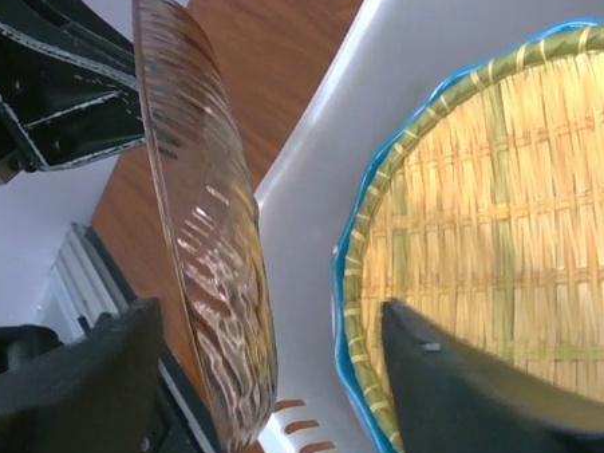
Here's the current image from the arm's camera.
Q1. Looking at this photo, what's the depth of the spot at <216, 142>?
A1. 148 mm

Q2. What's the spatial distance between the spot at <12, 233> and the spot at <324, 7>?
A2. 526 mm

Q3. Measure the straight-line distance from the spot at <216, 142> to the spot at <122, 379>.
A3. 71 mm

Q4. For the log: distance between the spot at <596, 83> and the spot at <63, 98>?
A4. 209 mm

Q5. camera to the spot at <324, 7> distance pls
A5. 489 mm

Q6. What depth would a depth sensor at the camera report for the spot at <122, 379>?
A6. 106 mm

